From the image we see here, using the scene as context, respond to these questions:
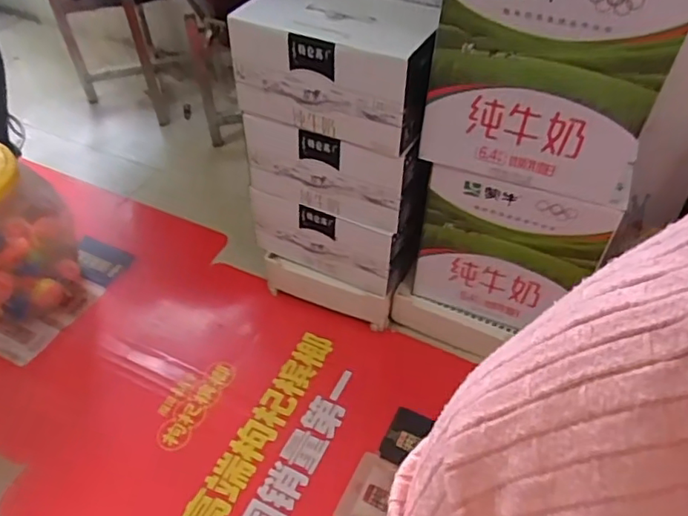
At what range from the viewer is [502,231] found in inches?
34.65

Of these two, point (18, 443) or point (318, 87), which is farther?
point (18, 443)

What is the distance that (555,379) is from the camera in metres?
0.19

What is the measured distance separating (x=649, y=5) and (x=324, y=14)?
16.17 inches

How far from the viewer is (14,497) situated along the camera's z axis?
856 mm

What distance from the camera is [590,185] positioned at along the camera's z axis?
78.3cm

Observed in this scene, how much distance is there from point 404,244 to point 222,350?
39.7 cm

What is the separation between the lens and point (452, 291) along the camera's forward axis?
3.264ft

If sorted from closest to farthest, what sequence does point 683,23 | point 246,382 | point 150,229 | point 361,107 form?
1. point 683,23
2. point 361,107
3. point 246,382
4. point 150,229

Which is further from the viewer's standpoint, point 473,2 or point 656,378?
point 473,2

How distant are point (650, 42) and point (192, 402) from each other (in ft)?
2.78

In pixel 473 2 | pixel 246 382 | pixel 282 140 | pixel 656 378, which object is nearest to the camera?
pixel 656 378

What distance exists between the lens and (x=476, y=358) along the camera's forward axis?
103.6cm

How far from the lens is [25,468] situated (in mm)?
896

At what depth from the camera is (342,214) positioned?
3.109 ft

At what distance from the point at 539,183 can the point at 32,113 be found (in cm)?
145.7

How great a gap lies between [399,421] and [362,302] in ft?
0.74

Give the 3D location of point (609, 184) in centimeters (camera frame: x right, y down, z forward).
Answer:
(35.7, -9.8, 78.0)

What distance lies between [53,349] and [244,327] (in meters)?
0.37

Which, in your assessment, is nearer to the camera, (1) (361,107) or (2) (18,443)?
(1) (361,107)

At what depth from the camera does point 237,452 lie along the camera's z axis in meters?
0.92

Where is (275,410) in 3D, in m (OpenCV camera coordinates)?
(-0.118, 0.264, 0.972)

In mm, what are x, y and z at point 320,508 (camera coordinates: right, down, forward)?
(-36, 384, 863)
